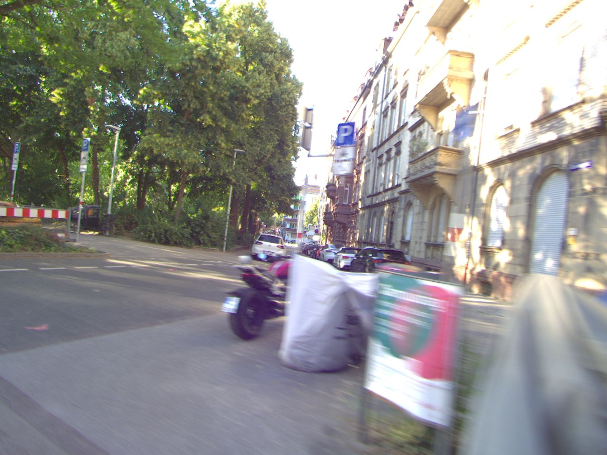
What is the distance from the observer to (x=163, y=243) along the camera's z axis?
17021 millimetres

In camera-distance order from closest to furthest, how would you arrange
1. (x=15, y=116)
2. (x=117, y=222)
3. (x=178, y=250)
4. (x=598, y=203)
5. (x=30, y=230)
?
(x=598, y=203) → (x=30, y=230) → (x=178, y=250) → (x=117, y=222) → (x=15, y=116)

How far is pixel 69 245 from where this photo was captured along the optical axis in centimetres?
1141

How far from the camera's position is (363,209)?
32.1m

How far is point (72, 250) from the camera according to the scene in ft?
35.0

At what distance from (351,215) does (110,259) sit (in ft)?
95.9

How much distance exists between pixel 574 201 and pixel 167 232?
49.3ft

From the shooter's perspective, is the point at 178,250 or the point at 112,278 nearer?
the point at 112,278

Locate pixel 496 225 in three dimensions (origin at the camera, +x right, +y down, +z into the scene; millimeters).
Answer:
(6611, -53, 12830)

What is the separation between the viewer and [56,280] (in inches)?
276

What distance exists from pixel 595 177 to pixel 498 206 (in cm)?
406

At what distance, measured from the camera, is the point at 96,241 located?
14.0 metres

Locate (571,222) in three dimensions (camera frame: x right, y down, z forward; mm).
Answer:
(6602, -109, 9211)

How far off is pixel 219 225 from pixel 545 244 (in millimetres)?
14386

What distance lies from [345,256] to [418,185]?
229 inches

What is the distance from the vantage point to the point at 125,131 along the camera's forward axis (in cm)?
1941

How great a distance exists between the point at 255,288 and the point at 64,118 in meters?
17.0

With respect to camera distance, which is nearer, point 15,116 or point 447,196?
point 447,196

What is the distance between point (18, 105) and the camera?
2211 centimetres

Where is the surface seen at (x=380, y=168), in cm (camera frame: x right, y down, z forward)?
(598, -442, 2924)

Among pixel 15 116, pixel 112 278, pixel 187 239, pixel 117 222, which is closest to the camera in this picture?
pixel 112 278

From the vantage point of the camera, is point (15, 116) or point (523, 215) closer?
point (523, 215)

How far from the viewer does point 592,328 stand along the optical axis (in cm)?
185
